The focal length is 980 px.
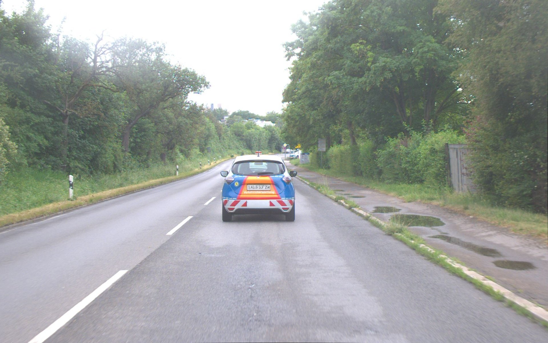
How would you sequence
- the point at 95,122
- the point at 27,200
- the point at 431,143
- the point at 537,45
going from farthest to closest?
the point at 95,122, the point at 431,143, the point at 27,200, the point at 537,45

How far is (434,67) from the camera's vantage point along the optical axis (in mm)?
45019

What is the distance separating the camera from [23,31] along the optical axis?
159 ft

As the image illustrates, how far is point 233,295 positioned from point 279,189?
1058 cm

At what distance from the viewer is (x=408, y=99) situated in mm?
49280

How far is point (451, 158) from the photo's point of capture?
34.6 meters

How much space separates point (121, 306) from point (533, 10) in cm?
1283

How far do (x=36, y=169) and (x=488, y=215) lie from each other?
29.2 metres

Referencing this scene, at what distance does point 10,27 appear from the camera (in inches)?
1869

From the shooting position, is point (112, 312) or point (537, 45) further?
point (537, 45)

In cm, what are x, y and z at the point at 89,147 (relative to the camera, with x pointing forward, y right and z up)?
(5211, -976, 107)

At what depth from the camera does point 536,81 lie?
68.6 feet

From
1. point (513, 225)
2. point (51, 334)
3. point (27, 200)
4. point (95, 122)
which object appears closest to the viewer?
point (51, 334)

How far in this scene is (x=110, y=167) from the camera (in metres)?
59.1

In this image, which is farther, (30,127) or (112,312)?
(30,127)

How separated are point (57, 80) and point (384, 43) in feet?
53.7

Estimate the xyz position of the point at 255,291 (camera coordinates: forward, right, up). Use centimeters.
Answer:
(1158, -20, -145)

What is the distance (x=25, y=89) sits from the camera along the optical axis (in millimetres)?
48616

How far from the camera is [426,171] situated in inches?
1525

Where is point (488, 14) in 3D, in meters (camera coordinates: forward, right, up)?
(23.52, 5.21, 3.66)

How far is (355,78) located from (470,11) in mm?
22624

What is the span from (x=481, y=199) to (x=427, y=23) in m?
21.1

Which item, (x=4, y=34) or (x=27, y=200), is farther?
(x=4, y=34)
